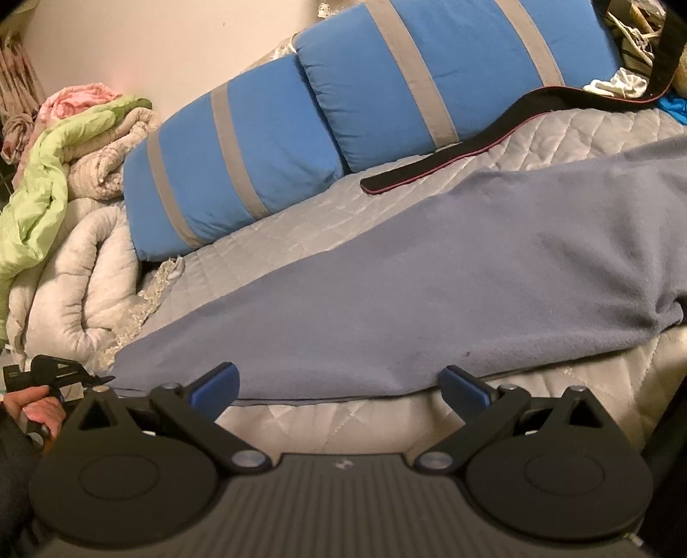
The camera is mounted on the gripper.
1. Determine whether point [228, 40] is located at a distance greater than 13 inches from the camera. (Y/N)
Y
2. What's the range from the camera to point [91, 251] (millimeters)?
Around 595 millimeters.
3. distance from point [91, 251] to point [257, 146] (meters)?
The distance is about 0.482 meters.
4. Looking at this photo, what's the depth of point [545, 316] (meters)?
Maybe 0.158 meters.
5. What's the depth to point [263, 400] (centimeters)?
The camera is 22.5 centimeters from point [263, 400].
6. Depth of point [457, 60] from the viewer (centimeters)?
The depth is 38.6 centimeters.
